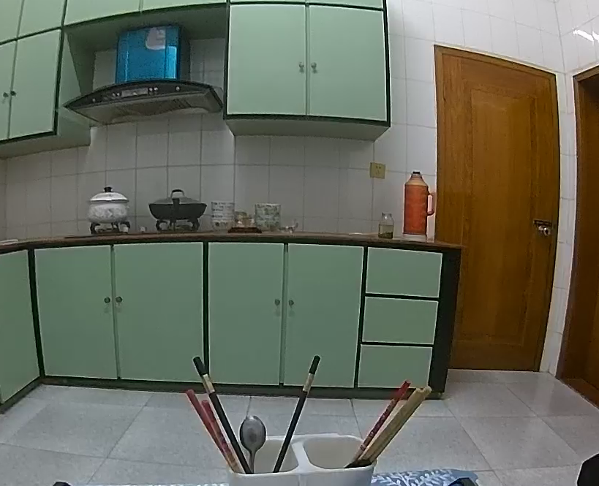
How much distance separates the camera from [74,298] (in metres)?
2.04

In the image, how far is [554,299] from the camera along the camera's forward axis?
2624 millimetres

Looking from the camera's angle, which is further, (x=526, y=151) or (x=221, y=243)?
(x=526, y=151)

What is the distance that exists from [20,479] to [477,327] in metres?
2.58

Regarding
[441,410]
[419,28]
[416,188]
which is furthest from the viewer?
[419,28]

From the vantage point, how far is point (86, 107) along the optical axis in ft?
6.85

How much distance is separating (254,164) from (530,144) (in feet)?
5.73

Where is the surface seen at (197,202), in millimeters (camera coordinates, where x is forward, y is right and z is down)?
(2296, -519, -220)

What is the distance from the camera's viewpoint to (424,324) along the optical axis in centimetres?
207.8

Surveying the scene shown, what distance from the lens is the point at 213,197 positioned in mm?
2557

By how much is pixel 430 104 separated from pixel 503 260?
1.05 meters

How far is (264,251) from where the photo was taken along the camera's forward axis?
2.05 metres

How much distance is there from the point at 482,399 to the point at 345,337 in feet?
2.81

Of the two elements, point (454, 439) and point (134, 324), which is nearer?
point (454, 439)

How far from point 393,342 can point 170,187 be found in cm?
151.4

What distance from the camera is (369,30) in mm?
2088

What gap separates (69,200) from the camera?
8.292ft

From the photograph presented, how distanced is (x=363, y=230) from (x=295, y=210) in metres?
0.40

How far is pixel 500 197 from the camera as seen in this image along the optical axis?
2604 millimetres

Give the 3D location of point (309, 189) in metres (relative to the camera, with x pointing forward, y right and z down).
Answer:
(2.571, 0.056, -0.309)

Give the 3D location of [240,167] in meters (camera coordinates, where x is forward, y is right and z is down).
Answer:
(2.554, -0.326, -0.441)

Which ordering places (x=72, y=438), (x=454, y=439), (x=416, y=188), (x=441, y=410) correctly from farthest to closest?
1. (x=416, y=188)
2. (x=441, y=410)
3. (x=454, y=439)
4. (x=72, y=438)
